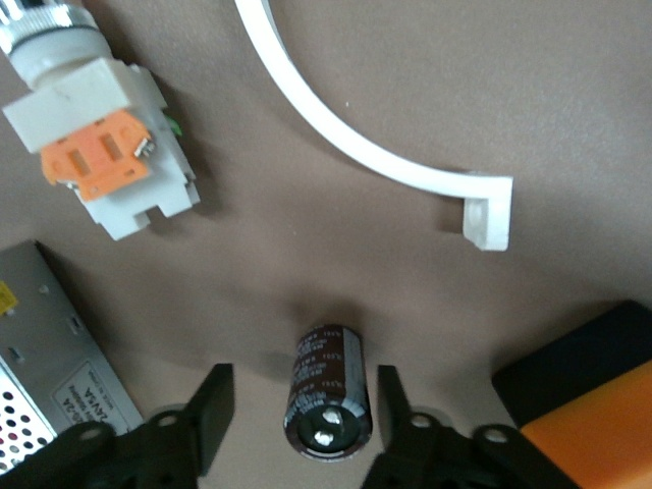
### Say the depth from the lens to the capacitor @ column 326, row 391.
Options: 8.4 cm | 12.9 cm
12.9 cm

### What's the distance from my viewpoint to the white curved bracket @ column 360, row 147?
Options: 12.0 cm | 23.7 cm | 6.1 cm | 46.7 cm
12.0 cm

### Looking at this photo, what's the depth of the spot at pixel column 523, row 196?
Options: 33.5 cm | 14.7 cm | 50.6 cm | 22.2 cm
14.7 cm

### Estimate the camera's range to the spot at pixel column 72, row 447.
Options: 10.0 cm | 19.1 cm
10.0 cm

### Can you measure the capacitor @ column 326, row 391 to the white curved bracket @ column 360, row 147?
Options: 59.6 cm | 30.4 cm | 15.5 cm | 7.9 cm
7.9 cm

